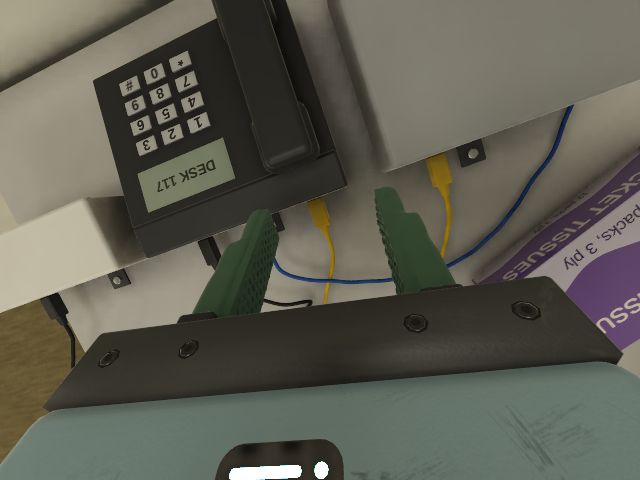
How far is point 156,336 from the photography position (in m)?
0.07

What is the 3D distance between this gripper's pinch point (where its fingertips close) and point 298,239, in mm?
173

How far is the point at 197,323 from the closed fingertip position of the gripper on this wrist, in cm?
9.4

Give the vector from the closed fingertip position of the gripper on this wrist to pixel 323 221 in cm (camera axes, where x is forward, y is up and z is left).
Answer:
(11.7, 0.4, -0.1)

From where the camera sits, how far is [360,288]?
1.071ft

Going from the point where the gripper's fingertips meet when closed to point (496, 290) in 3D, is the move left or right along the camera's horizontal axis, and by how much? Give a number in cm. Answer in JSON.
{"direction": "right", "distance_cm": 3.5}

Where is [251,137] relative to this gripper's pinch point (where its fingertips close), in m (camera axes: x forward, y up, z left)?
(0.080, 0.070, 0.058)

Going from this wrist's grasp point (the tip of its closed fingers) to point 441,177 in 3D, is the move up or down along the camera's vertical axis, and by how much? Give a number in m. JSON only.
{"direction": "up", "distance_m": 0.042}

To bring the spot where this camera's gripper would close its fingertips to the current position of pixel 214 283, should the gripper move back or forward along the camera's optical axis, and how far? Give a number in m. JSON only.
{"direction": "back", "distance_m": 0.048}

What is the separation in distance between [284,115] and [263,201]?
0.07 meters

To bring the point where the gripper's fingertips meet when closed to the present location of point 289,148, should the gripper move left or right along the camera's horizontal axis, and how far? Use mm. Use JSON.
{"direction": "left", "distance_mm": 23}

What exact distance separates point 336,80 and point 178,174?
0.585 ft

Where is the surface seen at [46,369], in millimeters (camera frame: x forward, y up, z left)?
(1347, -612, 1293)

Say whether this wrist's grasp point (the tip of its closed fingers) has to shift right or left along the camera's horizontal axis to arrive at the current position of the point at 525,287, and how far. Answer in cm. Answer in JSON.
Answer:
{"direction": "right", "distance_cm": 4.1}

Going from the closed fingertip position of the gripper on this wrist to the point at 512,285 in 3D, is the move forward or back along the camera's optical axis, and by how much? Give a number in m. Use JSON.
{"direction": "back", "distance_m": 0.092}

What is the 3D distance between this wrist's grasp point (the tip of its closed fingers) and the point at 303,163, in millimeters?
78

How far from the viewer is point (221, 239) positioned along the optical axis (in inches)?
13.10

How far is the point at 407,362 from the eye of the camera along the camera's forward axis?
0.05m

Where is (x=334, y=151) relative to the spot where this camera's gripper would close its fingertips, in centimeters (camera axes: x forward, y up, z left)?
(6.8, 5.5, -0.9)
